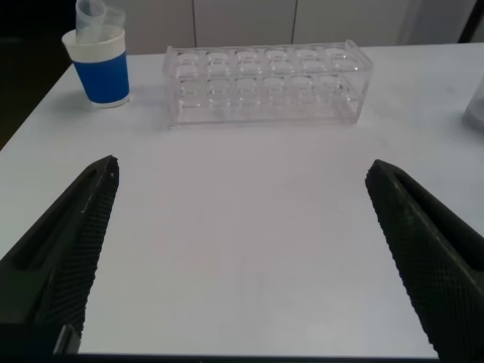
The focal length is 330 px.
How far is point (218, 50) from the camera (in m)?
0.410
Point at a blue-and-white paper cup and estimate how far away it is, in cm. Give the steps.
Pixel: (98, 58)
Edges: (76, 70), (126, 65)
Size in pixels = √((126 - 76)² + (70 - 65)²) = 50 px
Real size ≈ 6.4 cm
Distance = focal length · real size / size in pixels = 330 · 6.4 / 50 = 42.2 cm
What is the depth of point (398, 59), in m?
0.534
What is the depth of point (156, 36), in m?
1.264
